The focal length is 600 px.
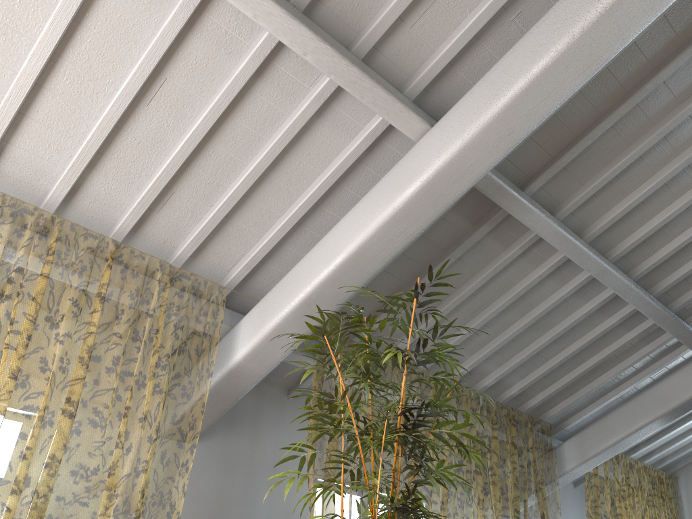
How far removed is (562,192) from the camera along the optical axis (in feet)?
14.5

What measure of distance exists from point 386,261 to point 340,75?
45.8 inches

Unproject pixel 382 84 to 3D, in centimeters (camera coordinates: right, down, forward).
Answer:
(20, -96, 328)

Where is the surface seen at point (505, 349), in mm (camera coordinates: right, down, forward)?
(1518, 851, 5693)

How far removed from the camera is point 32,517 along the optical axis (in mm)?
13671

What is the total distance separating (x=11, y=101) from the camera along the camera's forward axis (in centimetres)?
306

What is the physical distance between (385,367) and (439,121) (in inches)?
58.3

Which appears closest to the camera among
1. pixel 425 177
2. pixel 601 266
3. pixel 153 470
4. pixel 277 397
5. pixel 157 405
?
pixel 425 177

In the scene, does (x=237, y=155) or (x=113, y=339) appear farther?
(x=113, y=339)

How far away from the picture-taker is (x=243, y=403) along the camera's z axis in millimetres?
5036

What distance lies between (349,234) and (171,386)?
666 centimetres

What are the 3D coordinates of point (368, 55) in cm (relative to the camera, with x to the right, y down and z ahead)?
(13, -115, 337)

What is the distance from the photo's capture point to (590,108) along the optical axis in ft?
13.0

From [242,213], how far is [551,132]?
2132 mm

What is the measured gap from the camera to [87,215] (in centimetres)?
369

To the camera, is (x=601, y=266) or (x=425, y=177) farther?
(x=601, y=266)

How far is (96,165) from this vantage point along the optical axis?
3.48 m

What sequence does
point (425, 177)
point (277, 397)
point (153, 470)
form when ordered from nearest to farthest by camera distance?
point (425, 177) < point (277, 397) < point (153, 470)

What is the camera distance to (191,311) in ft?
32.0

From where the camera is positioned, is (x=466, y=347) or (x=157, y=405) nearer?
(x=466, y=347)

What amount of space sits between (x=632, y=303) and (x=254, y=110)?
12.0ft

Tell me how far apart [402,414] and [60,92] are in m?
2.48

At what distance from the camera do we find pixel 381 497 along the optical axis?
2644mm
